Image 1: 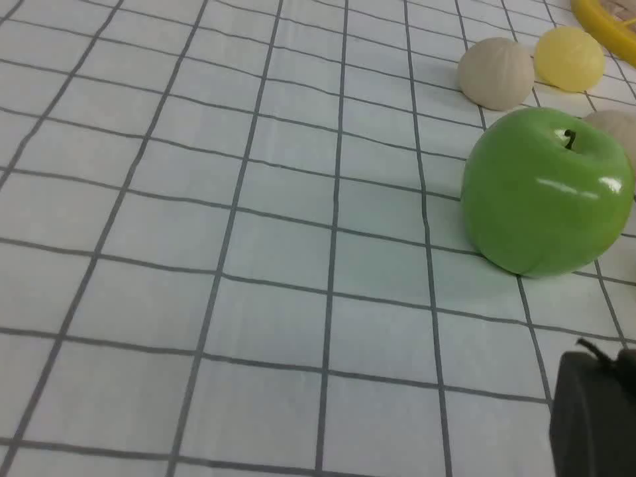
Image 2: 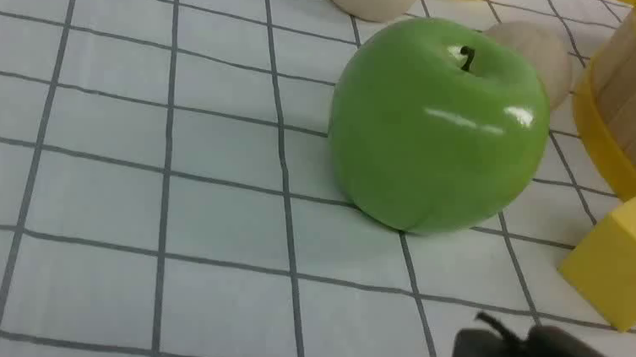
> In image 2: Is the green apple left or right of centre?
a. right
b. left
a
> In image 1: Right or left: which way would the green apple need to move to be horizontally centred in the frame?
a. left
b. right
a
